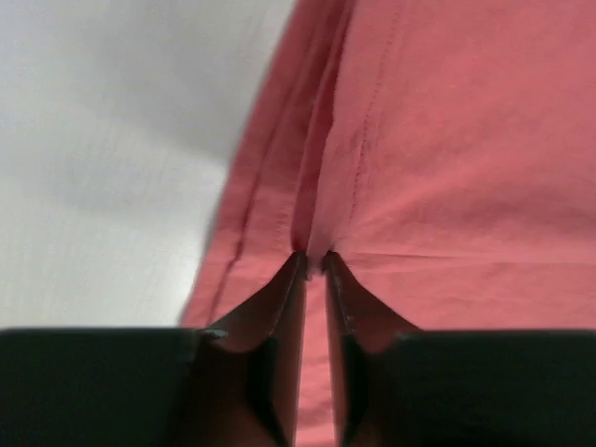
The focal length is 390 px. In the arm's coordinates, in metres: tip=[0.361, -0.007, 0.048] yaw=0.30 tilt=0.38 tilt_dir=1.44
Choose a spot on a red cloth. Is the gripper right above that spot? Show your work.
Red cloth: pixel (441, 138)
Going straight down, the gripper lands at: (303, 217)
Gap right in the image ≈ 0.062 m
Gap up in the image ≈ 0.032 m
Image right, in the arm's axes = (cos(yaw), sin(yaw)) = (cos(0.30), sin(0.30)) = (0.955, 0.296)
Image up, in the arm's axes = (-sin(yaw), cos(yaw)) = (-0.296, 0.955)
Move = gap right × image right + gap up × image up = 0.062 × (0.955, 0.296) + 0.032 × (-0.296, 0.955) = (0.050, 0.049) m
Target = tip + move = (0.361, -0.007) + (0.050, 0.049) = (0.411, 0.042) m
Length of the move = √(0.050² + 0.049²) = 0.070 m
Lined up (within 0.02 m)? 0.070 ≥ 0.02, so no
